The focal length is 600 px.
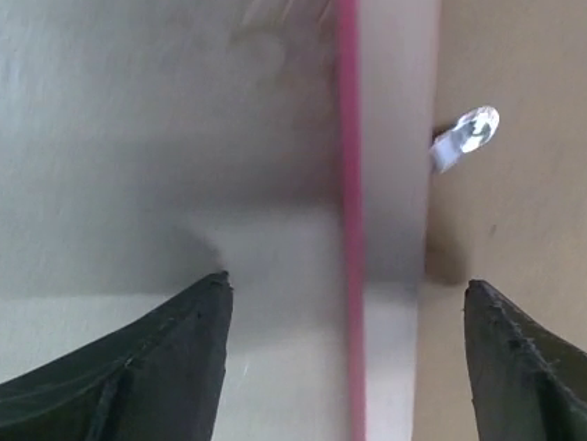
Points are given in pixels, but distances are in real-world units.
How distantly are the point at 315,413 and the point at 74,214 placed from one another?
0.101m

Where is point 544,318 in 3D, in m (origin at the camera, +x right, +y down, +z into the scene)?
(0.080, 0.031, 0.183)

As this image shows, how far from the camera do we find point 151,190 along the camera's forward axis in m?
0.134

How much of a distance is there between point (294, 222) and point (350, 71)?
1.59 inches

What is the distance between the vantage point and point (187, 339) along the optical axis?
0.116 metres

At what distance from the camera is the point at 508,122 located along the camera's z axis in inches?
5.33

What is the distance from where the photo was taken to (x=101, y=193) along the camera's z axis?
0.437 feet

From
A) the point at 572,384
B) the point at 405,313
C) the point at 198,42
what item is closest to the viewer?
the point at 572,384

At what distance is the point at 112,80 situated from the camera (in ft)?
0.387

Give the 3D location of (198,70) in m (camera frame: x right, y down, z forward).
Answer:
(-0.018, -0.029, 0.119)

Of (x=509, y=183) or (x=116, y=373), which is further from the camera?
(x=509, y=183)

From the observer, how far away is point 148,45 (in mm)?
115

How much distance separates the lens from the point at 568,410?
0.070 m

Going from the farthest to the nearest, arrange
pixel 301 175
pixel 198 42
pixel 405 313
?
pixel 405 313 > pixel 301 175 > pixel 198 42

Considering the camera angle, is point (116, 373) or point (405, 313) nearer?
point (116, 373)

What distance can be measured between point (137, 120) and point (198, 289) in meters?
0.038

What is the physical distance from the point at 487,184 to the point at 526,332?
0.170 ft

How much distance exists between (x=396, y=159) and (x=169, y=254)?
0.057 m

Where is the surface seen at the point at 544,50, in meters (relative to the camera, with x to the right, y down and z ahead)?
(0.056, -0.038, 0.125)

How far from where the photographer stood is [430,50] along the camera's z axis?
0.121 metres

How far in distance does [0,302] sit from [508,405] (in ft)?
0.374

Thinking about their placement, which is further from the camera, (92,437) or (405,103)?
(405,103)

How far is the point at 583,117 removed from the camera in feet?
0.451
